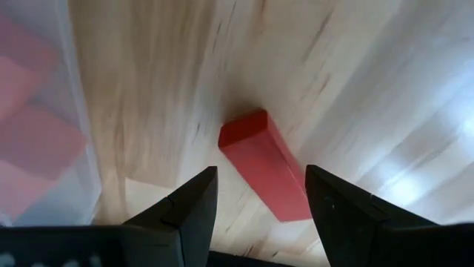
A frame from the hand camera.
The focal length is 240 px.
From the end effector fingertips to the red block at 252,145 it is 1.6 cm.
